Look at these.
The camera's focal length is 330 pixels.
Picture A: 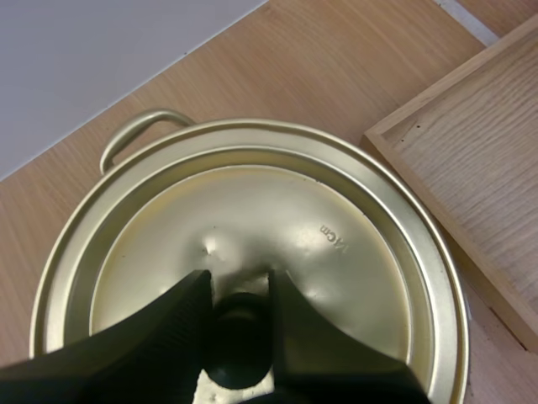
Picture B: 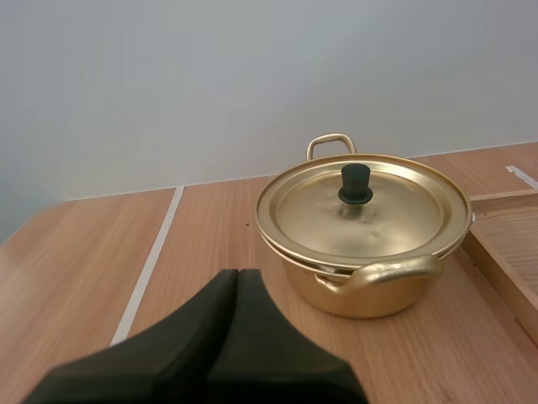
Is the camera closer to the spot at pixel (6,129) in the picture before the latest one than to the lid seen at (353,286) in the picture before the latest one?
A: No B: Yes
A
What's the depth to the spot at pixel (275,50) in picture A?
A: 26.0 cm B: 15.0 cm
A
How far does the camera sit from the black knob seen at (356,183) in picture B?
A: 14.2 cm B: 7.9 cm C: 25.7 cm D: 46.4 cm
C
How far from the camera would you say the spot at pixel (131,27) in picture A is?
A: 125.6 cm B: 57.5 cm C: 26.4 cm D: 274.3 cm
C
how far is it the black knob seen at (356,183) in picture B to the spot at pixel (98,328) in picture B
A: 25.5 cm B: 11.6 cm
A
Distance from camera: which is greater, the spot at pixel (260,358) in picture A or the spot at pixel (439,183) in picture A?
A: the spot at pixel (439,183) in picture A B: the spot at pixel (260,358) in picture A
A
